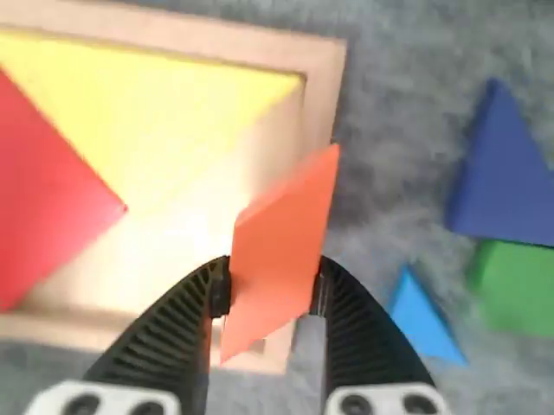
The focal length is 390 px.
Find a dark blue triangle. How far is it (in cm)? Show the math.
Pixel: (503, 196)
Endpoints: (498, 238), (515, 102)
Size in the image = sqrt((515 - 498)^2 + (238 - 102)^2) = 137 px
Real size ≈ 4.4 cm
Depth = focal length * real size / size in the image = 390 * 4.4 / 137 = 12.5 cm
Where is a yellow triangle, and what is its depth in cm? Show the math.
Pixel: (151, 117)
Endpoints: (127, 204), (150, 52)
Size in the image = sqrt((150 - 127)^2 + (204 - 52)^2) = 154 px
Real size ≈ 5.2 cm
Depth = focal length * real size / size in the image = 390 * 5.2 / 154 = 13.2 cm
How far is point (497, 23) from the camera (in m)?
0.116
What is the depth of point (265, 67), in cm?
11.6
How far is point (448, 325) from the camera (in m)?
0.153
